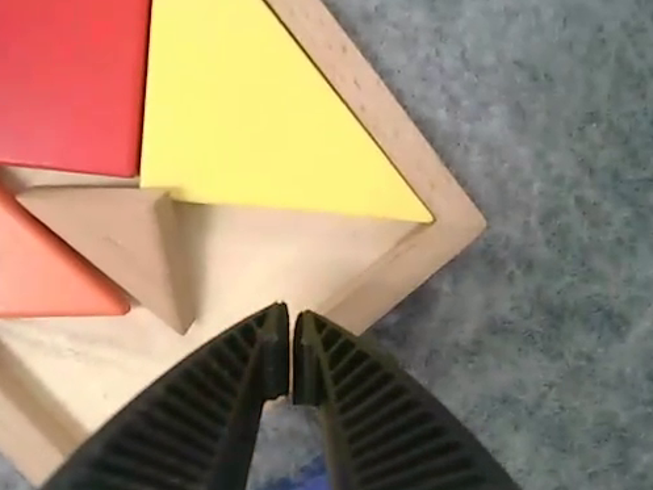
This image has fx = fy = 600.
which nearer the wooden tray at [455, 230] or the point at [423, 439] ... point at [423, 439]
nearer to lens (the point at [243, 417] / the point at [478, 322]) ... point at [243, 417]
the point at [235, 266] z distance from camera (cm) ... 15
